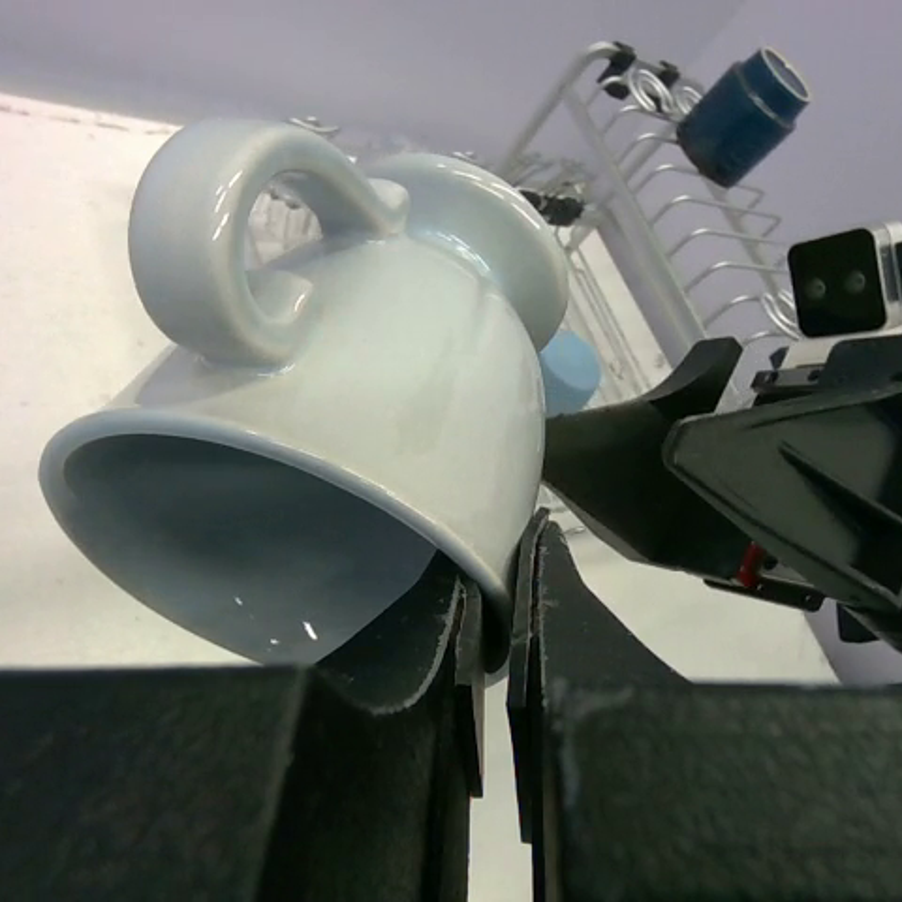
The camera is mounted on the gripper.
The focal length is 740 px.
Would the blue tumbler at (748, 111) make it through a 3 centimetres-wide passage? -> no
